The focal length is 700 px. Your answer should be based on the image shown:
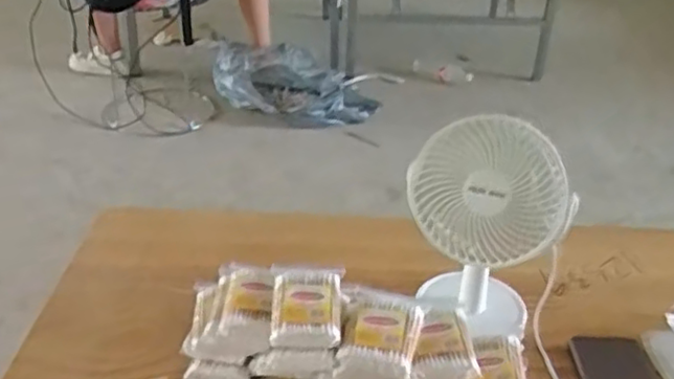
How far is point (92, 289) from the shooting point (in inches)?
29.09

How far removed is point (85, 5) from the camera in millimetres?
1785

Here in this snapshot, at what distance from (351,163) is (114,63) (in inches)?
34.89

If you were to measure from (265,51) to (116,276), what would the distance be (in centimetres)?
156.0

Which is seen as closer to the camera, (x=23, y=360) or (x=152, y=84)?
(x=23, y=360)

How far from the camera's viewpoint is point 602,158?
198.8 centimetres

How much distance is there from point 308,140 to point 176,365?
1500mm

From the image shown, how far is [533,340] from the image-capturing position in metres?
0.698

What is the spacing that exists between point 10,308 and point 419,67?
1.629m

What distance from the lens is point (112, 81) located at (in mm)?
2230

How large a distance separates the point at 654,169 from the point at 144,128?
144.8 cm

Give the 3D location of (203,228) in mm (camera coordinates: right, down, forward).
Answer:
(-160, 47, 846)

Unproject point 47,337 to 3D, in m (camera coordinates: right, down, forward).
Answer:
(-0.280, 0.143, 0.681)

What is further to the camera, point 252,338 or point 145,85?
point 145,85

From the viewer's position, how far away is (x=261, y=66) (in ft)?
7.295

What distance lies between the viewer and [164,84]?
223.3cm

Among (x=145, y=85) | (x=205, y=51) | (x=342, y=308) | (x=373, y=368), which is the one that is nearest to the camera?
(x=373, y=368)

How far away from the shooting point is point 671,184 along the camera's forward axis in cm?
195.9

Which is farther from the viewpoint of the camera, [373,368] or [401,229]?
[401,229]

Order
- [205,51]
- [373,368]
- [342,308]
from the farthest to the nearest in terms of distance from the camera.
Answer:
[205,51] → [342,308] → [373,368]

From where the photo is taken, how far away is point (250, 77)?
7.264 ft

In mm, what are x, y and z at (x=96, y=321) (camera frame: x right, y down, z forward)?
(-239, 132, 701)

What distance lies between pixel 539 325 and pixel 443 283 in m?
0.107
